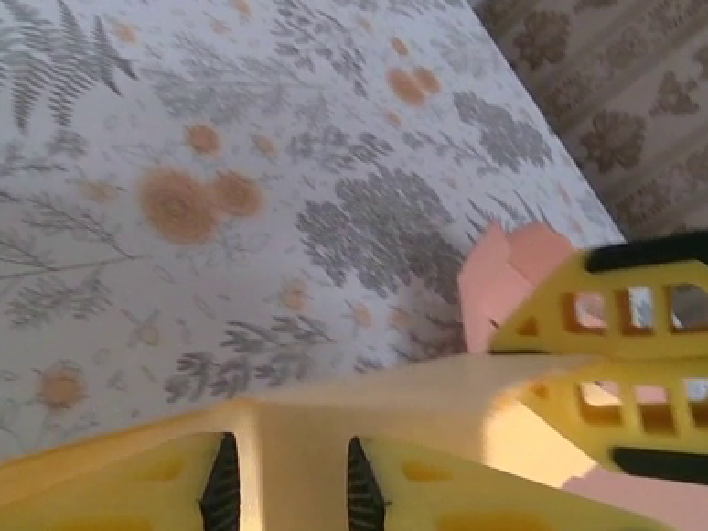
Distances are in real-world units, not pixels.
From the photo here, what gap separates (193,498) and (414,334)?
0.36 m

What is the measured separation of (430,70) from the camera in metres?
0.63

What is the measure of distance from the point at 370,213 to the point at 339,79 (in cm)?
12.3

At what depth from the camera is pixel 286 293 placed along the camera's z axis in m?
0.38

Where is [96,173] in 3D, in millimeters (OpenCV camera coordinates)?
(-127, -45, 339)

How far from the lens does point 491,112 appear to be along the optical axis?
661 millimetres

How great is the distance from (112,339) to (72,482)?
23.8 centimetres

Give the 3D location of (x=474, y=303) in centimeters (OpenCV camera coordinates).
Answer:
(6.6, 2.0, 40.8)

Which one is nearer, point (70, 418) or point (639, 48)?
point (70, 418)

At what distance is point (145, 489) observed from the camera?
75 millimetres

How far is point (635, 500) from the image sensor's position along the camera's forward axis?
47.3cm

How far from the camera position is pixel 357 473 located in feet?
0.29

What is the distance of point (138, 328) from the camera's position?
0.31 metres

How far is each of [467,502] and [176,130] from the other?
0.35 m

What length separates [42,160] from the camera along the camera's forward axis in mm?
322

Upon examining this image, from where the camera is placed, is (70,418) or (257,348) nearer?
(70,418)

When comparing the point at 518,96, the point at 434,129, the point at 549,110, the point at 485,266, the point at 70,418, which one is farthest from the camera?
the point at 549,110

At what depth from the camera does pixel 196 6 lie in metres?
0.46

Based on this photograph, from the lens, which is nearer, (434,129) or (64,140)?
(64,140)

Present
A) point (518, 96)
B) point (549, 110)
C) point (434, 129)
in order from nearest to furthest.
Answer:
point (434, 129) < point (518, 96) < point (549, 110)

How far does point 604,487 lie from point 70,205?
0.35m

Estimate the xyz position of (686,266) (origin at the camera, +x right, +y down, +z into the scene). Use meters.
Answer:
(0.069, 0.000, 0.156)

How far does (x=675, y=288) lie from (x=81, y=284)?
0.24 m
